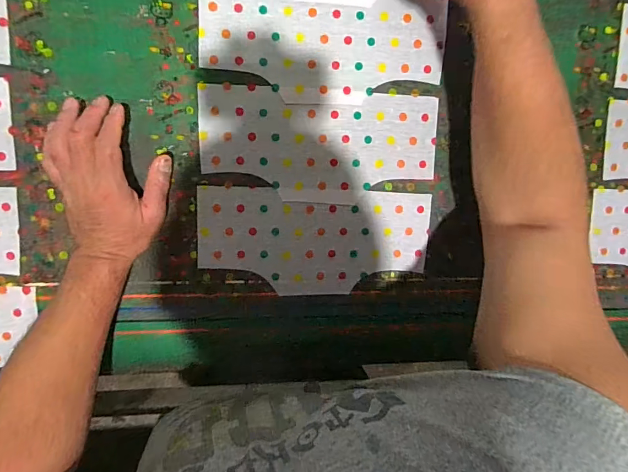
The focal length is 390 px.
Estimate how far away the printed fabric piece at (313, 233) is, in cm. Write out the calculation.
Endpoints: (197, 237), (427, 245)
Actual size ≈ 28.7 cm
Apparent size = √((427 − 197)² + (245 − 237)²) = 230 px
Depth = focal length × actual size ÷ apparent size = 390 × 28.7 ÷ 230 = 48.7 cm
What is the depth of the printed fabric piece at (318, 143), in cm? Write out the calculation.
Endpoints: (199, 139), (435, 154)
Actual size ≈ 28.4 cm
Apparent size = √((435 − 199)² + (154 − 139)²) = 236 px
Depth = focal length × actual size ÷ apparent size = 390 × 28.4 ÷ 236 = 46.9 cm
